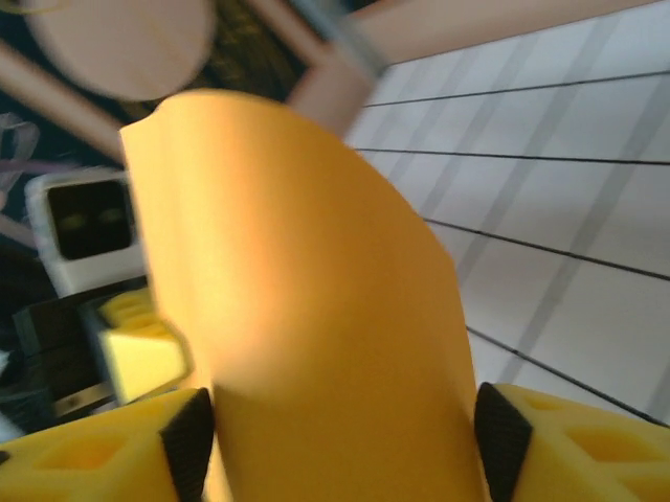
Could you estimate how far pixel [315, 37] is from the camera, in cm? No need to be exact. Tell me briefly. -> Around 79 cm.
distance from pixel [315, 37] to pixel [416, 54], in cm? No need to be exact. Tell me briefly. -> Roughly 20 cm in a straight line.
Of pixel [468, 42] and pixel [416, 54], which one is farther from the camera? Tell me briefly. -> Farther: pixel [416, 54]
Do you think pixel [545, 68] or pixel [587, 138] is closer to the camera? Answer in a sentence. -> Pixel [587, 138] sits closer.
When you look at this photo, can you tell me which of the two, pixel [114, 64] or pixel [48, 326], is positioned farther away from the camera that took it? Answer in a sentence. -> Pixel [114, 64] is further away.
what's the real distance pixel [587, 138] to pixel [114, 64]
(in cm) No need to be exact. Answer in a sentence. -> I get 67 cm.
how far pixel [545, 68] from pixel [48, 326]
(in cm) No need to be exact. Answer in a sentence. -> They're about 56 cm apart.
